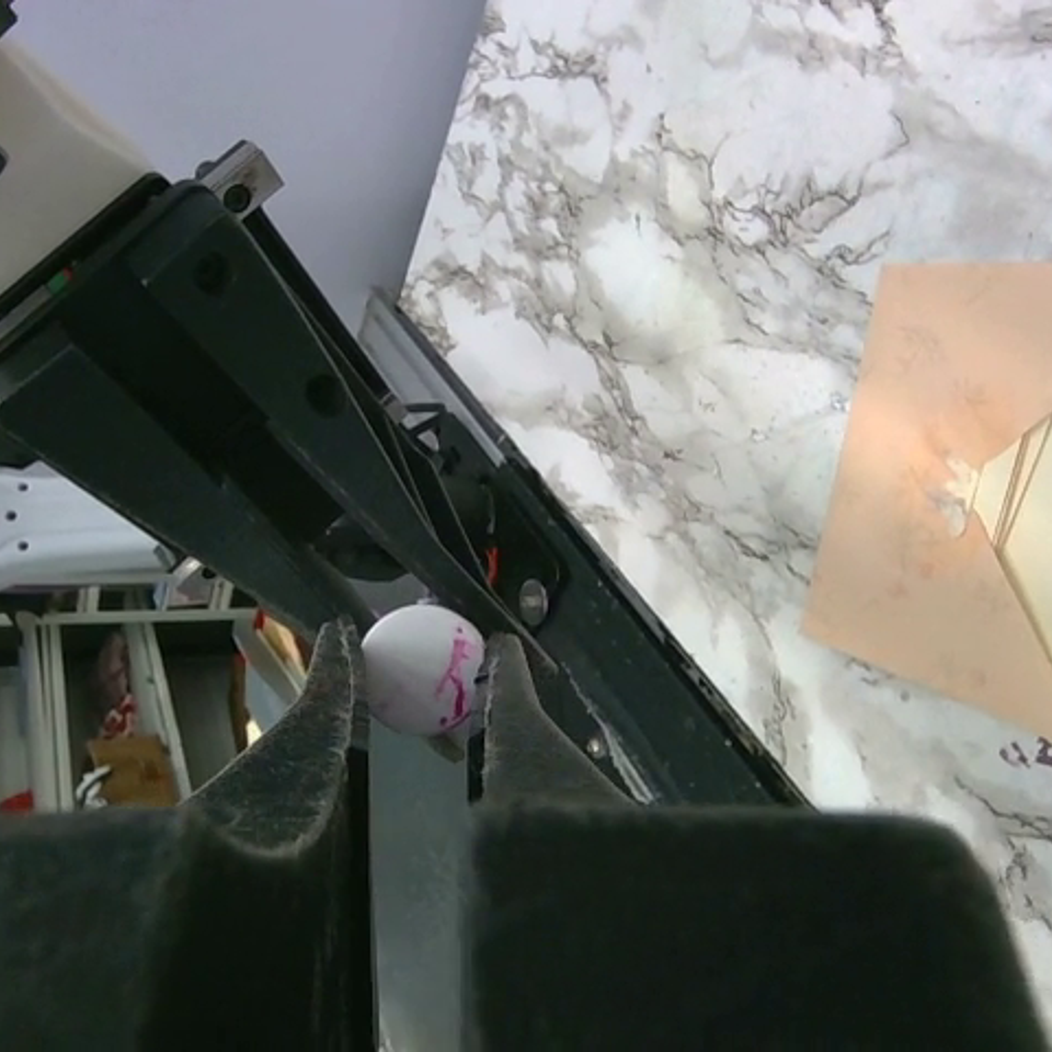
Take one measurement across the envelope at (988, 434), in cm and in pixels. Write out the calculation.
Real size ≈ 16.5 cm
Edges: (988, 266), (988, 711)
Apparent size = 711 − 266 = 445 px
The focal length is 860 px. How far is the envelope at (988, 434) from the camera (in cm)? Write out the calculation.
Depth = focal length × real size ÷ apparent size = 860 × 16.5 ÷ 445 = 31.9 cm
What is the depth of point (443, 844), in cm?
62.9
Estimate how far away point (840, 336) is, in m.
0.370
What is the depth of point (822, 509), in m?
0.376
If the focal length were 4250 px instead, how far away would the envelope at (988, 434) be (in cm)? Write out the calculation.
Depth = focal length × real size ÷ apparent size = 4250 × 16.5 ÷ 445 = 157.6 cm
